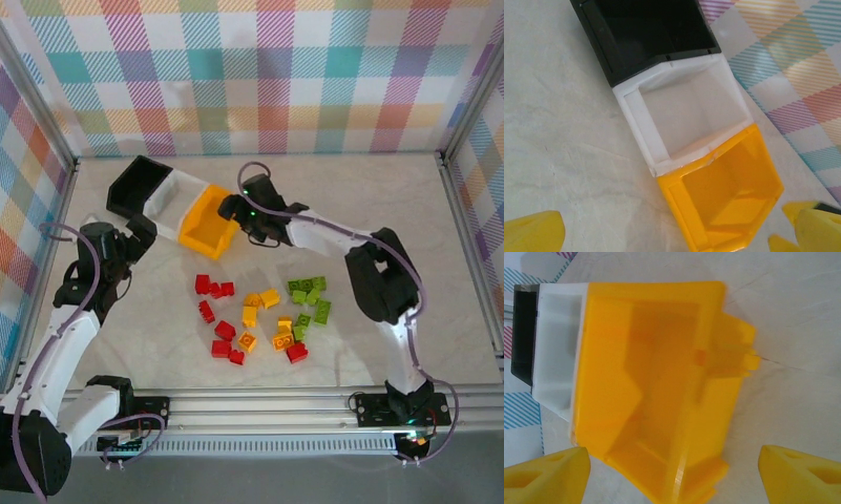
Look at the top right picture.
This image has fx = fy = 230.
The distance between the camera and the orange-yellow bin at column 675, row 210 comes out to 11 inches.
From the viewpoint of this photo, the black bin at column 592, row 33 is 11 inches away.
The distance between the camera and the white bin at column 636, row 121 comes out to 11 inches.
